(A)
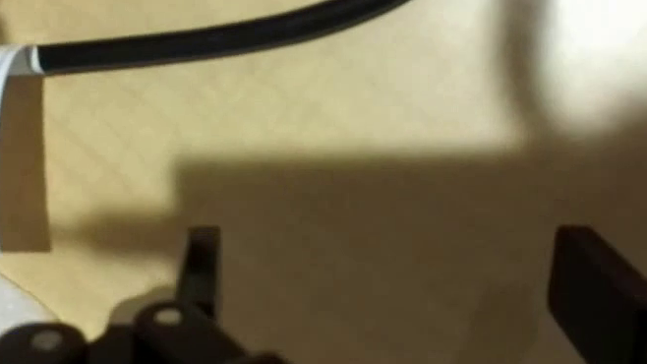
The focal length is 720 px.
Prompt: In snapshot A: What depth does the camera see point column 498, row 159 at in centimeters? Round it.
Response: The range from the camera to point column 498, row 159 is 18 centimetres.

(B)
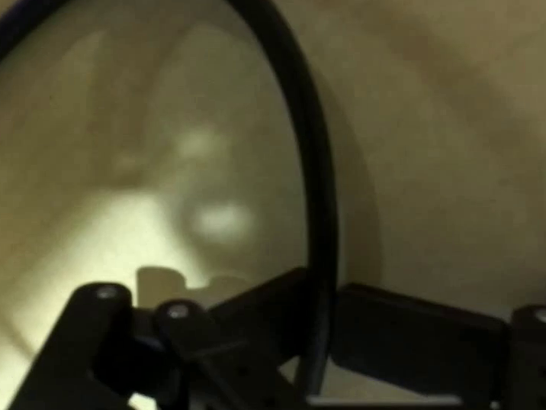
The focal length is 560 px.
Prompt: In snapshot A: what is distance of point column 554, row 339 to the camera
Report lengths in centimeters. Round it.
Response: The camera is separated from point column 554, row 339 by 18 centimetres.

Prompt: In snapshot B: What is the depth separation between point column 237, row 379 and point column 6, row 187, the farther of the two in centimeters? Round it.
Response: The range offset of point column 6, row 187 beyond point column 237, row 379 is 6 centimetres.

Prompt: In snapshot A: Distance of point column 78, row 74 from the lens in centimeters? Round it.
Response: The estimated depth of point column 78, row 74 from the camera is 20 centimetres.

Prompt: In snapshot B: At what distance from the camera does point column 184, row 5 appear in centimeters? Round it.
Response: The camera sees point column 184, row 5 at a depth of 14 centimetres.

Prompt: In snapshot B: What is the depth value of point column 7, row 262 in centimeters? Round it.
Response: The estimated depth of point column 7, row 262 from the camera is 16 centimetres.

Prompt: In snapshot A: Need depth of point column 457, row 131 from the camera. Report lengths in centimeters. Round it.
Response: The distance between the camera and point column 457, row 131 comes out to 18 centimetres.

